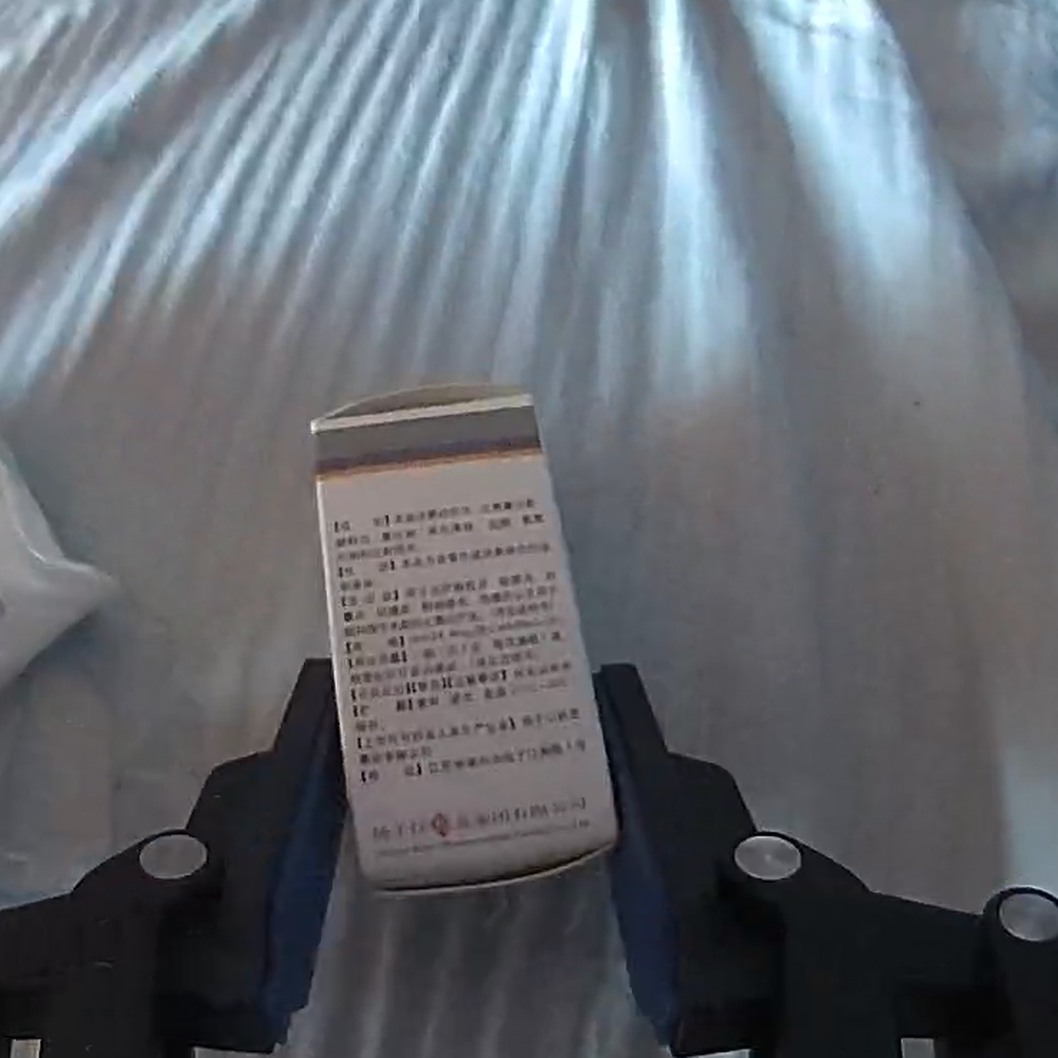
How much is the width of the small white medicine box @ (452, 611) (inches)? The real-world width of the small white medicine box @ (452, 611) is close to 1.1 in.
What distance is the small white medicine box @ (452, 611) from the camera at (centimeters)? The z-distance from the camera to the small white medicine box @ (452, 611) is 10.3 cm.
